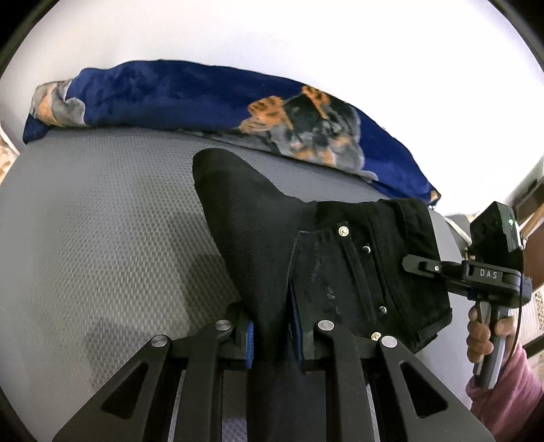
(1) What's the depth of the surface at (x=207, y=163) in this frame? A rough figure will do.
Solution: 0.14 m
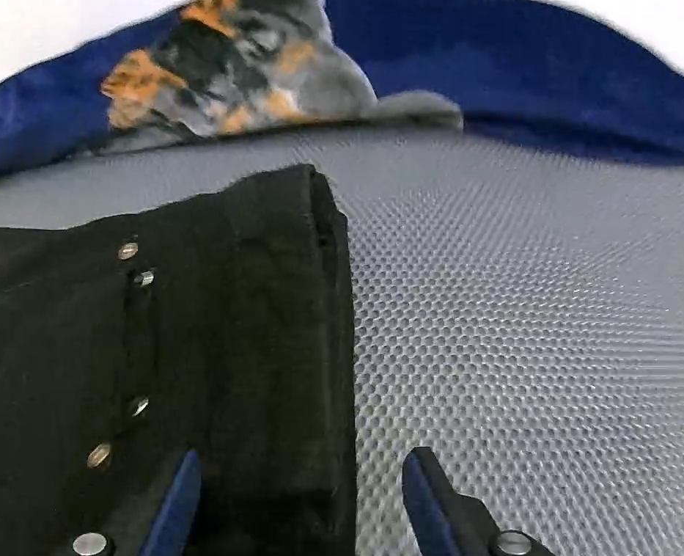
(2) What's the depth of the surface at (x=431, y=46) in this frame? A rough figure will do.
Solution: 0.29 m
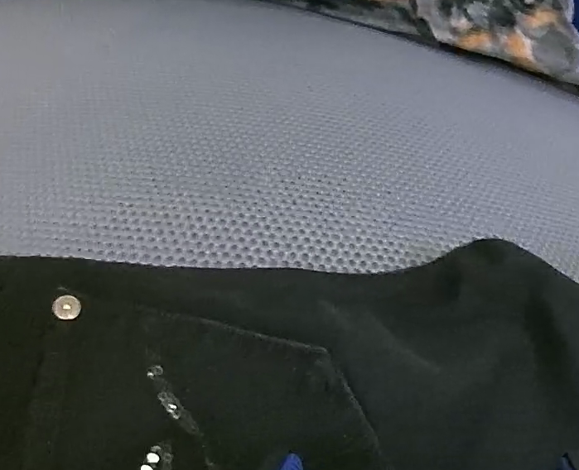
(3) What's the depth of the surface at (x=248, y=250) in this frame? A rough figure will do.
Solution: 0.24 m
